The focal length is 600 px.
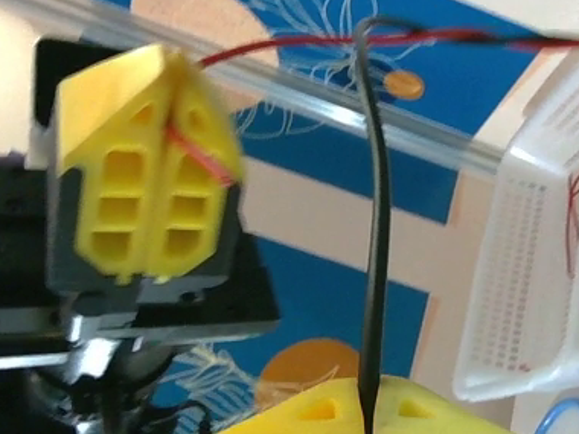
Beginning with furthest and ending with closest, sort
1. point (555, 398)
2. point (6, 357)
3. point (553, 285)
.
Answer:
point (553, 285) > point (555, 398) > point (6, 357)

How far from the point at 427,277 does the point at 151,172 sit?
0.730 m

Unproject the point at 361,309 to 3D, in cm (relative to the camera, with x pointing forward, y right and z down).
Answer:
(82.4, 10.1, 12.8)

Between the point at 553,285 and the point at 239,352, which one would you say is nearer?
the point at 553,285

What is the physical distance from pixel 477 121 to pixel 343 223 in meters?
0.250

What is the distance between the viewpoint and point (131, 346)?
0.674 ft

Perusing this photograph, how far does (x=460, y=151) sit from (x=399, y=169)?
0.099 meters

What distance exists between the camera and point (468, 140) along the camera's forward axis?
2.965 ft

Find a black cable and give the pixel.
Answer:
[375,230]

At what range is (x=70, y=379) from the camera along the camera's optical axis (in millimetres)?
223

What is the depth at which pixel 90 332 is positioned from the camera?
7.38 inches

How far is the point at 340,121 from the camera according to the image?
0.915 meters

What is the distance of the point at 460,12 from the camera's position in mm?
690

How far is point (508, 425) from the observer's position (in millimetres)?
761

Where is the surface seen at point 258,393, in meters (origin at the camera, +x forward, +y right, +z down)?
(0.775, -0.038, 0.224)

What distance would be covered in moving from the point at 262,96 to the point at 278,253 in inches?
9.84

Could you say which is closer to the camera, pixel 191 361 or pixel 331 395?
pixel 331 395

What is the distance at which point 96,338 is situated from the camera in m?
0.193
